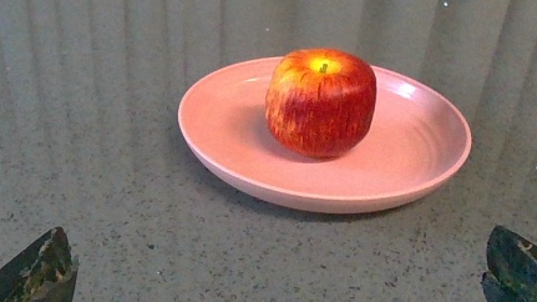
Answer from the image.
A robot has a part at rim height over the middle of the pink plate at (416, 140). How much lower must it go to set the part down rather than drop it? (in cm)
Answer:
2.5 cm
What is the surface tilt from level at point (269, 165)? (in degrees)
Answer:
3 deg
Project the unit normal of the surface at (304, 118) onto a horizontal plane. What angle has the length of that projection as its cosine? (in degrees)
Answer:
3 deg
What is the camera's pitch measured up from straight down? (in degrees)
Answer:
58 deg
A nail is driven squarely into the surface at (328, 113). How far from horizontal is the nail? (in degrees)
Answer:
10 deg
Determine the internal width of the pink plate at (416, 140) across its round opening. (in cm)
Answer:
18.3 cm
